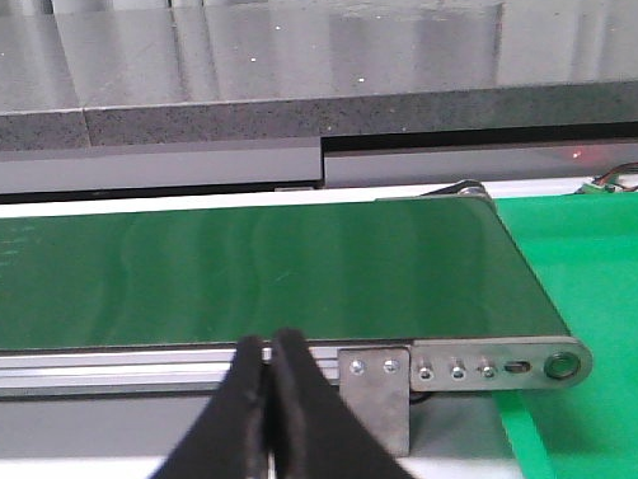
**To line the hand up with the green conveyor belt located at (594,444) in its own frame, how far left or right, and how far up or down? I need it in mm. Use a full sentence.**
It's 159 mm right and 147 mm down in the gripper's frame.

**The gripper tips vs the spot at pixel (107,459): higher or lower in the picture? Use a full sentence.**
In the picture, the gripper tips appear higher than the spot at pixel (107,459).

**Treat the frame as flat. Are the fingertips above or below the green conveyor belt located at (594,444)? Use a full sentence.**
The fingertips appear above the green conveyor belt located at (594,444) in the frame.

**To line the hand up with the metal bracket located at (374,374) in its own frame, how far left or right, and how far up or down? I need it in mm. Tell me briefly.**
It's 48 mm right and 105 mm down.

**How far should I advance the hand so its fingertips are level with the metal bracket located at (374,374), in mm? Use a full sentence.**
The fingertips would draw level with the metal bracket located at (374,374) after a forward move of 152 mm.

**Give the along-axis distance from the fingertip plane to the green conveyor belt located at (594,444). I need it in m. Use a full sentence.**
Moving straight along its axis, the tool tip reaches the level of the green conveyor belt located at (594,444) after 0.156 m.

